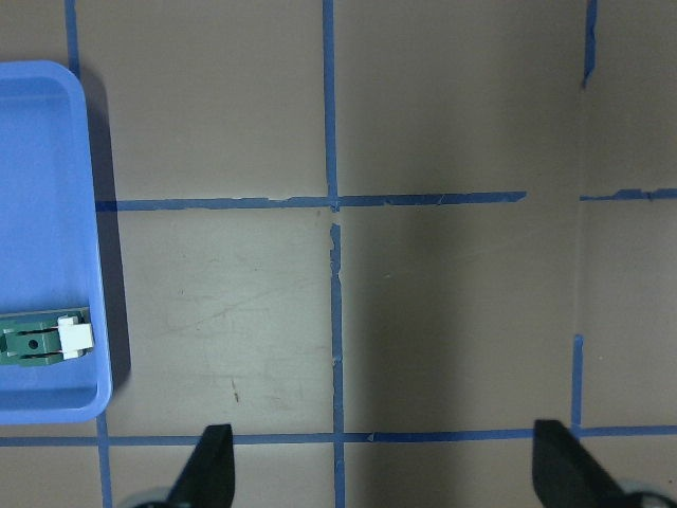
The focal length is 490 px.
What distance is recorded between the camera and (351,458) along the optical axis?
506mm

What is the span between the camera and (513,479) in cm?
50.9

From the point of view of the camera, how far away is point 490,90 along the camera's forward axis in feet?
1.522

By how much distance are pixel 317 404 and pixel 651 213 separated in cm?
38.0

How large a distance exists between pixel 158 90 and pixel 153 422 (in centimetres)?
33.0

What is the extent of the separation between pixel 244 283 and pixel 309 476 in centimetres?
21.2

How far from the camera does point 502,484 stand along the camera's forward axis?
50.9 cm

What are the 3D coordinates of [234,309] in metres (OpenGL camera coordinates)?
(-0.107, -0.053, -0.488)

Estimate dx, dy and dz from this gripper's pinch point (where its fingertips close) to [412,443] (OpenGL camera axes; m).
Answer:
(0.060, -0.136, -0.344)

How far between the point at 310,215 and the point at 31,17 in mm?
319

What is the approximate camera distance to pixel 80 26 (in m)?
0.457

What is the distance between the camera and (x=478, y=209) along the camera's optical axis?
477mm

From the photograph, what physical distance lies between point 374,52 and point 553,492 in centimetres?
41.7

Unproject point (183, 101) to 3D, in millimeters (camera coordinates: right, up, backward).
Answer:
(-150, 147, -465)

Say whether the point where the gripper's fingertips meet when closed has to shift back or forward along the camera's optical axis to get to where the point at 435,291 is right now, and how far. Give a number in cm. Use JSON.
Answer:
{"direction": "forward", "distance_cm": 32.6}

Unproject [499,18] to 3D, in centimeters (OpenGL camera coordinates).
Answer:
(14.8, 22.1, -45.6)

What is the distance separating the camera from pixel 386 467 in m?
0.507

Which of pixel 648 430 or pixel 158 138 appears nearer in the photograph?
pixel 158 138

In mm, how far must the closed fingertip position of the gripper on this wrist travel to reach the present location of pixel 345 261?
327

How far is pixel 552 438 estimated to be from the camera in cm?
13.2

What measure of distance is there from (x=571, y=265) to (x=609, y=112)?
5.88 inches

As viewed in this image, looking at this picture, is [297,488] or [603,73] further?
[297,488]

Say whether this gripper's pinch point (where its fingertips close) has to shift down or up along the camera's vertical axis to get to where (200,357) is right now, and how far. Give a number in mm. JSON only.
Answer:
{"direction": "down", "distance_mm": 44}

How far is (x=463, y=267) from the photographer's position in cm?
48.3
